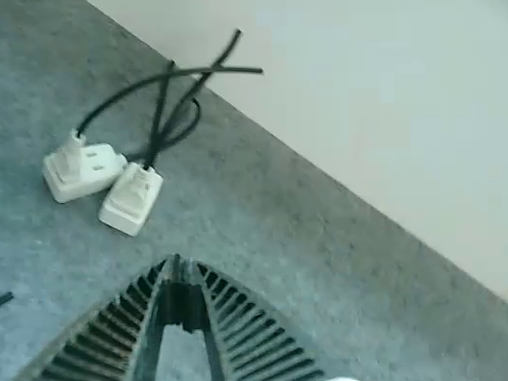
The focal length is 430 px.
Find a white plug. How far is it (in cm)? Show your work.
Pixel: (128, 204)
Endpoints: (116, 228), (145, 171)
Size in pixels = sqrt((145 - 116)**2 + (228 - 171)**2) = 64 px
Physical size ~ 4.6 cm
Distance from the camera = focal length * physical size / size in pixels = 430 * 4.6 / 64 = 30.9 cm
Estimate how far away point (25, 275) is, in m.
0.271
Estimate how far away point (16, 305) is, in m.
0.260
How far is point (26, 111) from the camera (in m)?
0.336
